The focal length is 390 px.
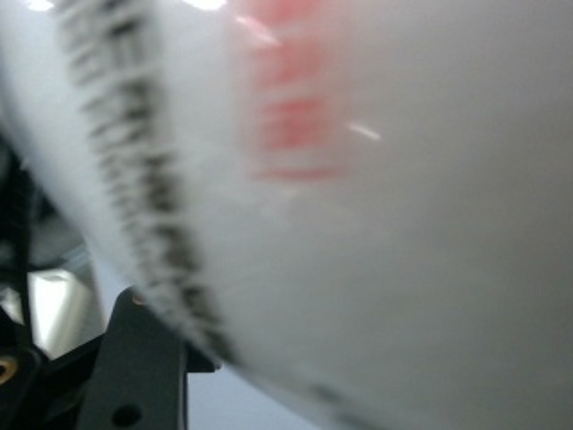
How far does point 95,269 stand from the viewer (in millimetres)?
241

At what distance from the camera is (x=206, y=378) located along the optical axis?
0.600 ft

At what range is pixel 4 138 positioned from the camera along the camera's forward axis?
0.230 metres

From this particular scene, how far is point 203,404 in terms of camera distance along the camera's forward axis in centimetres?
17.6

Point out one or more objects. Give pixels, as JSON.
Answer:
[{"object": "blurred pouch", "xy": [410, 223]}]

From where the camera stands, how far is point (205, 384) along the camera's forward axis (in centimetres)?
18.2

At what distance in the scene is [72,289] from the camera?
106.5 cm

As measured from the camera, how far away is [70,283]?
106.7 centimetres
